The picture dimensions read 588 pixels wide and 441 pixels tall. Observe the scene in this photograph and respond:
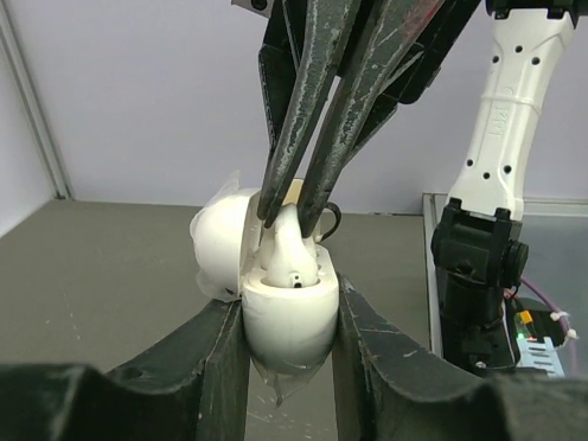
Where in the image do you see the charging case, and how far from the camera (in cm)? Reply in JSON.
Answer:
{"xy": [288, 325], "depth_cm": 10.7}

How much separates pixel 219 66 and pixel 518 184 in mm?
529

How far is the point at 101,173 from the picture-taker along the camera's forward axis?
0.936 metres

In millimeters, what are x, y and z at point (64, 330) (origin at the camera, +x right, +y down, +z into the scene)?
(-290, 139, 575)

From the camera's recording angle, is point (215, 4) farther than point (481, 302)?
Yes

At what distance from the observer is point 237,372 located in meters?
0.098

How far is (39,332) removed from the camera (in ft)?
1.882

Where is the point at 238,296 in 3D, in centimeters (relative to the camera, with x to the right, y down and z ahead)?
(-1.4, 2.0, 11.8)

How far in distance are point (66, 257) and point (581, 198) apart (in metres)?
0.852

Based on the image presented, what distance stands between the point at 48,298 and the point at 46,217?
26.9cm

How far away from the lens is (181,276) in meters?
0.659

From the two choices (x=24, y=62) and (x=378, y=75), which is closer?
(x=378, y=75)

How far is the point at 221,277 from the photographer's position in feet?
0.368

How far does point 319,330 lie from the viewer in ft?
0.359

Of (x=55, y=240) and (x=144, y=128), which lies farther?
(x=144, y=128)

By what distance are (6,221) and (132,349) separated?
474mm

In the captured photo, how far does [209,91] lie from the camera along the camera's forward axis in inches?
31.76

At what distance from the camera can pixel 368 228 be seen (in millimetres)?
746
